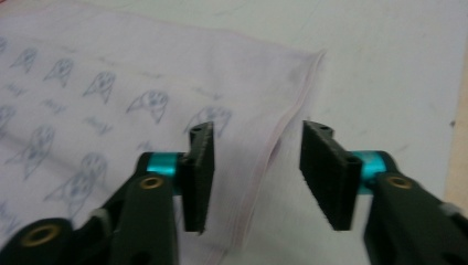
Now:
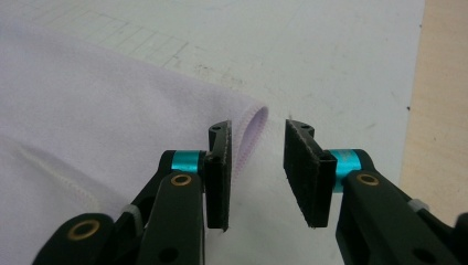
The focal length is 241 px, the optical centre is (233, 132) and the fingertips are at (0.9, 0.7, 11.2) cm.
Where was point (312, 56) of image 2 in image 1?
[332, 62]
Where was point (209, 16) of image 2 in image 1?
[217, 21]
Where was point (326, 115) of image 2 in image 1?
[345, 134]
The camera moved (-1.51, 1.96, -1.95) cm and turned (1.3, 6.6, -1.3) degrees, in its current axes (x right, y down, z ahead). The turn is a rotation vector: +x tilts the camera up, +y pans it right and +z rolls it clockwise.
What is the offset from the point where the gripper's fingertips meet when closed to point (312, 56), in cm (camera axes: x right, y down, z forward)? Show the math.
Same point in image 1: (332, 62)
Lens distortion: small
With the camera's turn undone = (332, 62) rotated by (-1.3, -6.6, 1.3) degrees = (302, 72)
Shift in y = 72 - 56 = 16 px
Pixels from centre = 72 - 132 = -60 px
Depth = (focal length × move down - pixels from centre × move ahead) / shift = (241 × 1.96 - (-60) × (-1.95)) / 16 = (472.36 - 117) / 16 = 355.36 / 16 = 22.2 cm
Right of the camera = (x - centre x) × depth / focal length = (312 - 233) × 22.2 / 241 = 7.3 cm
Down from the camera = (y - centre y) × depth / focal length = (56 - 132) × 22.2 / 241 = -7.0 cm
Offset = (right, down, depth) - fingertips = (7.3, -7.0, 22.2) - (0.9, 0.7, 11.2) = (6.4, -7.7, 11.0) cm
Is that point where the fingertips would close? no
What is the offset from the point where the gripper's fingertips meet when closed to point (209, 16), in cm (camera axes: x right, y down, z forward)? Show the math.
Same point in image 1: (217, 21)
Lens distortion: small
With the camera's turn undone = (217, 21) rotated by (-1.3, -6.6, 1.3) degrees = (192, 25)
Shift in x = 192 - 209 = -17 px
Pixels from centre = 192 - 233 = -41 px
Depth = (focal length × move right - pixels from centre × move ahead) / shift = (241 × (-1.51) - (-41) × (-1.95)) / (-17) = (-363.91 - 79.95) / (-17) = -443.86 / (-17) = 26.1 cm
Right of the camera ≈ -2.7 cm
Down from the camera ≈ -12.7 cm
Offset = (right, down, depth) - fingertips = (-2.7, -12.7, 26.1) - (0.9, 0.7, 11.2) = (-3.6, -13.4, 14.9) cm
Is that point where the fingertips would close? no
